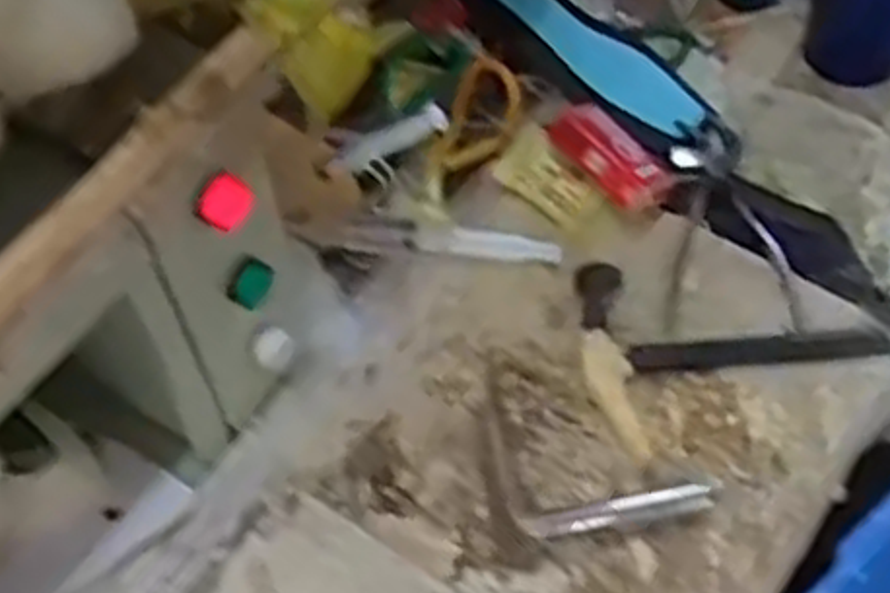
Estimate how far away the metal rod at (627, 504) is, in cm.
77.4
